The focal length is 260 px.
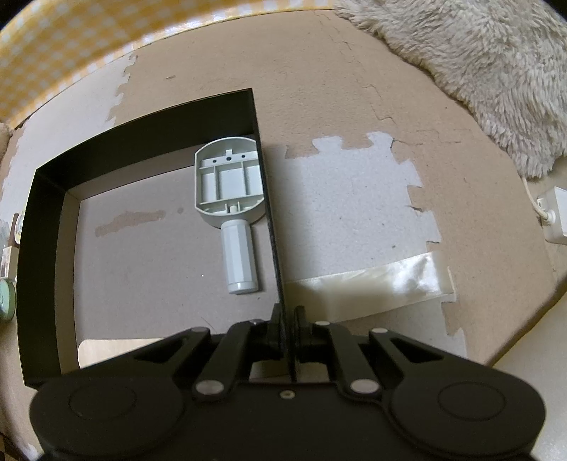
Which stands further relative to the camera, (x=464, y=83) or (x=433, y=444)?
(x=464, y=83)

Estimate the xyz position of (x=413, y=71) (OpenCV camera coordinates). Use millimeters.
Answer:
(146, -205, 235)

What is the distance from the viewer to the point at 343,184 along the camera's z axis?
0.196m

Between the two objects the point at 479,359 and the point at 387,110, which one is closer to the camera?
the point at 479,359

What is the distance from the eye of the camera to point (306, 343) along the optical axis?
0.091 m

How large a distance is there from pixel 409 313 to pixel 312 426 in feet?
0.486

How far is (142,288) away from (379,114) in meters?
0.254

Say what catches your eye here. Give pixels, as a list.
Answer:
- black box (46, 255)

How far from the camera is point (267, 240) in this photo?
0.183 m

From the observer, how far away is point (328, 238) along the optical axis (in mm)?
185

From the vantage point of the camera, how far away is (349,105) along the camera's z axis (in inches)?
8.65

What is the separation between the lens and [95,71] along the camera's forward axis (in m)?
0.282

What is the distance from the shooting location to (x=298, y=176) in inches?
7.84

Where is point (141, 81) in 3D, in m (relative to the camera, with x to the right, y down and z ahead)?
(-0.192, -0.215, 0.254)

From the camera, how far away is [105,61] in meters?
0.279

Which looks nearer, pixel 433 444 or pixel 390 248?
pixel 433 444

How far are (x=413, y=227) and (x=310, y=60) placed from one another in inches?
8.44

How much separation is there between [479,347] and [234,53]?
0.392m
